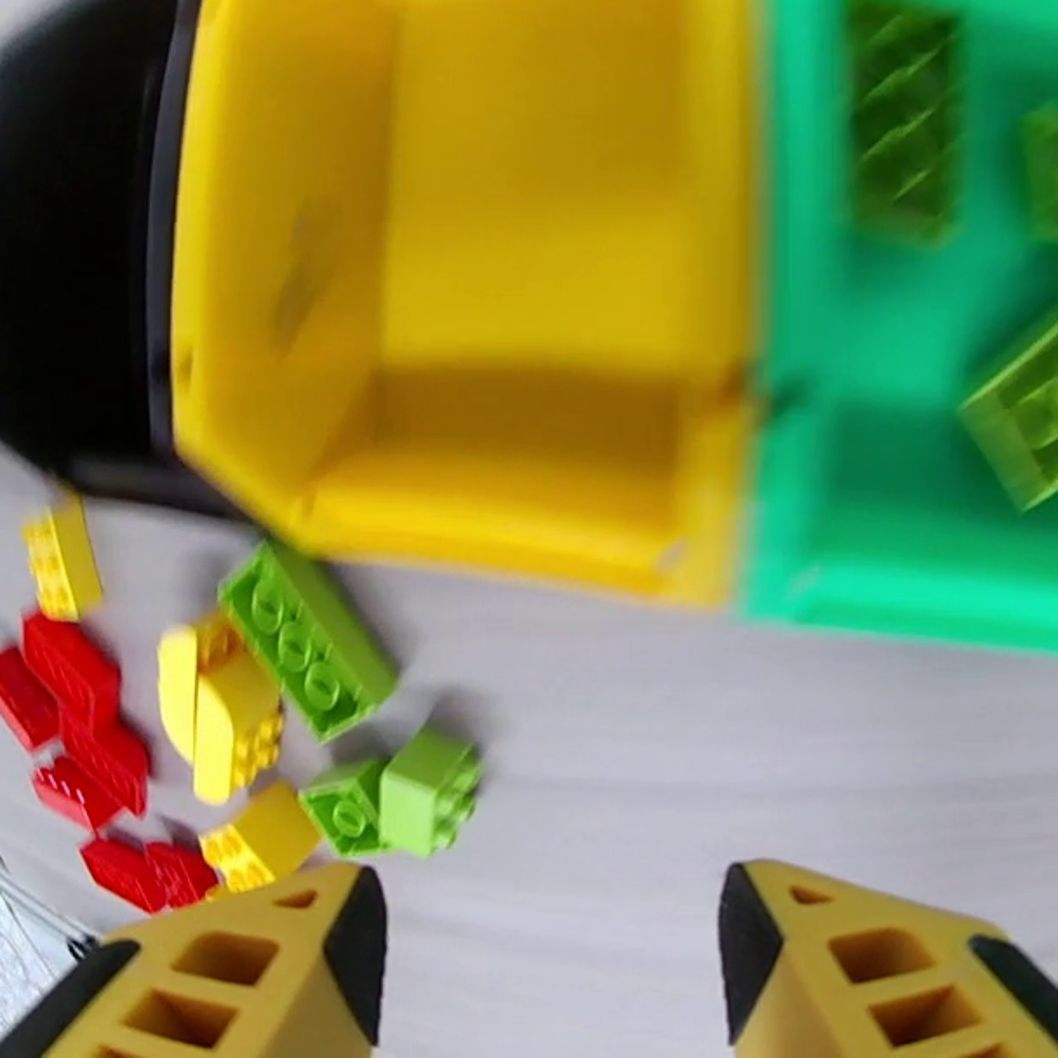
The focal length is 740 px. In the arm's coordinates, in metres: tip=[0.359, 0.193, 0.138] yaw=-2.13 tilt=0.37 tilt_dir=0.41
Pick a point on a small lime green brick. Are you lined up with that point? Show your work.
Small lime green brick: at (430, 780)
Spot straight below the gripper: (711, 598)
Gap right in the image ≈ -0.081 m
Gap up in the image ≈ -0.061 m
Image right, in the arm's axes = (cos(yaw), sin(yaw)) = (cos(-2.13), sin(-2.13)) = (-0.531, -0.848)
Image up, in the arm's axes = (-sin(yaw), cos(yaw)) = (0.848, -0.531)
Move = gap right × image right + gap up × image up = -0.081 × (-0.531, -0.848) + (-0.061) × (0.848, -0.531) = (-0.009, 0.101) m
Goal = tip + move = (0.359, 0.193) + (-0.009, 0.101) = (0.350, 0.294) m
Distance to move = √((-0.009)² + 0.101²) = 0.101 m
Lined up (within 0.02 m)? 0.101 ≥ 0.02, so no
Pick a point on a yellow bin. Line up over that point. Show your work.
Yellow bin: at (465, 284)
Spot straight below the gripper: (711, 598)
Gap right in the image ≈ -0.069 m
Gap up in the image ≈ 0.088 m
Image right, in the arm's axes = (cos(yaw), sin(yaw)) = (cos(-2.13), sin(-2.13)) = (-0.531, -0.848)
Image up, in the arm's axes = (-sin(yaw), cos(yaw)) = (0.848, -0.531)
Move = gap right × image right + gap up × image up = -0.069 × (-0.531, -0.848) + 0.088 × (0.848, -0.531) = (0.111, 0.012) m
Goal = tip + move = (0.359, 0.193) + (0.111, 0.012) = (0.470, 0.205) m
Distance to move = √(0.111² + 0.012²) = 0.112 m
Lined up before the move (within 0.02 m)? 0.112 ≥ 0.02, so no
